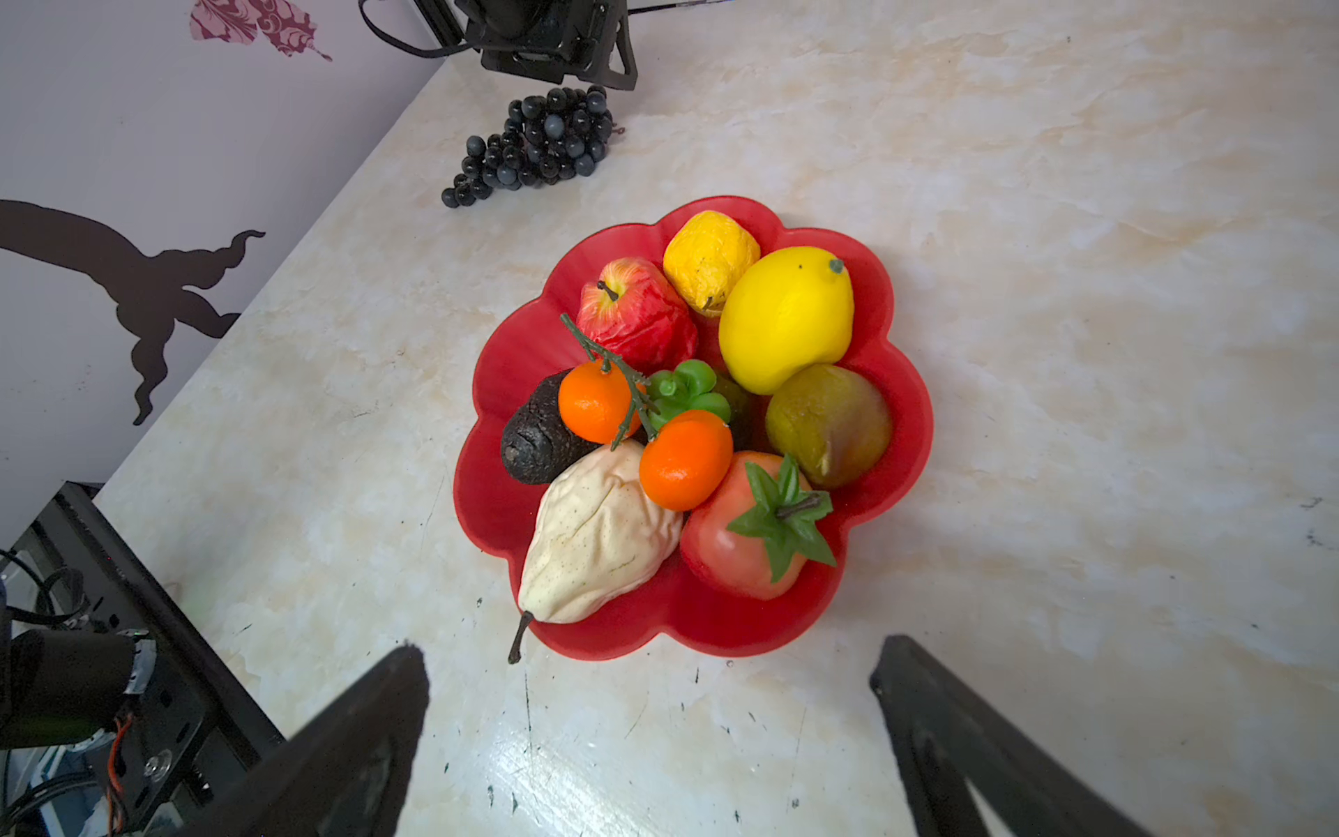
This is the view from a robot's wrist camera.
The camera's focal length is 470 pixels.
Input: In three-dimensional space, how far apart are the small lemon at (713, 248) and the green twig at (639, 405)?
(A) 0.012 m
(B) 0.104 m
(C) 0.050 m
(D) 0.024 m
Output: (B) 0.104 m
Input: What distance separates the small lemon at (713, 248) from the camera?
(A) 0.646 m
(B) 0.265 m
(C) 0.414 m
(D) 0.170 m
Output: (B) 0.265 m
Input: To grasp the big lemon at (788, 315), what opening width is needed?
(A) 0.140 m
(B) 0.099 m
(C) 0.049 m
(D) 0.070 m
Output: (D) 0.070 m
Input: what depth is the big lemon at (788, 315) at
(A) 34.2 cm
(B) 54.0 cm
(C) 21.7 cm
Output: (C) 21.7 cm
